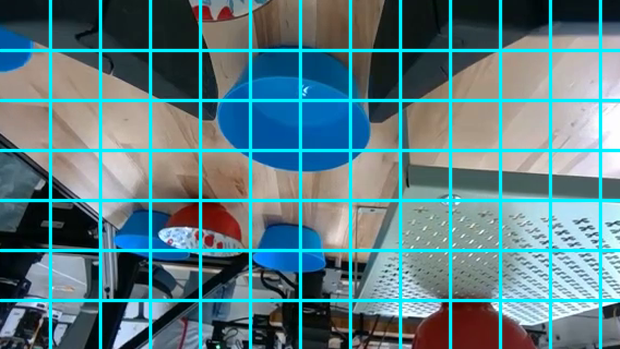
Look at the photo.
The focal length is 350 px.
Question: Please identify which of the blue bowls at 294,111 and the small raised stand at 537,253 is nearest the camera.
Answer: the small raised stand

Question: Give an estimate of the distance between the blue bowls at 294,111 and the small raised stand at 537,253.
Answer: about 22 cm

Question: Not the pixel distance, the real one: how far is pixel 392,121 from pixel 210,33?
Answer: about 18 cm

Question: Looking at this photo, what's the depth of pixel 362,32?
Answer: about 26 cm

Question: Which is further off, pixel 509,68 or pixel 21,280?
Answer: pixel 21,280

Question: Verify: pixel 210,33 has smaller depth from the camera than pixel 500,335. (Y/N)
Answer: Y

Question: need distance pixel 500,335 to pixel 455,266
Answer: about 11 cm

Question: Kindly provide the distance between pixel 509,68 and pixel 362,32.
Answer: about 12 cm

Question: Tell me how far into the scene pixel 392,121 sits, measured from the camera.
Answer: about 34 cm

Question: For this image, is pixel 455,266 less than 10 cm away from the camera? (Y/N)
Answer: N

